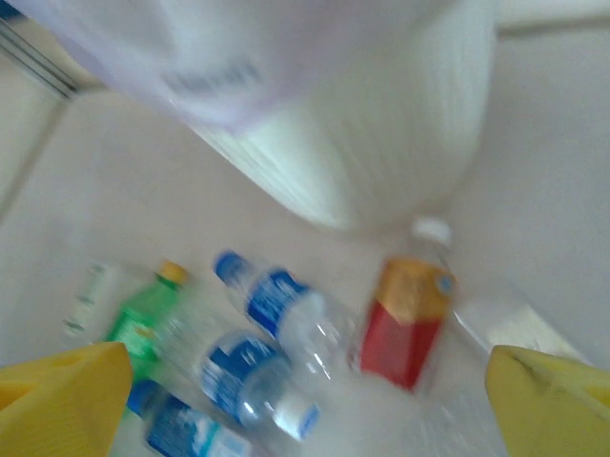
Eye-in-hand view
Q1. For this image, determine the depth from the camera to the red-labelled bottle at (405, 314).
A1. 0.260 meters.

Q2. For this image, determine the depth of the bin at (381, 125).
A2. 0.203 meters.

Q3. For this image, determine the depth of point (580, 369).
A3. 0.076 meters.

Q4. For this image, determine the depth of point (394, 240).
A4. 0.347 meters.

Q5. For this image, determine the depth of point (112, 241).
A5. 0.498 meters.

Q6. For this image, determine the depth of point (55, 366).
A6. 0.077 meters.

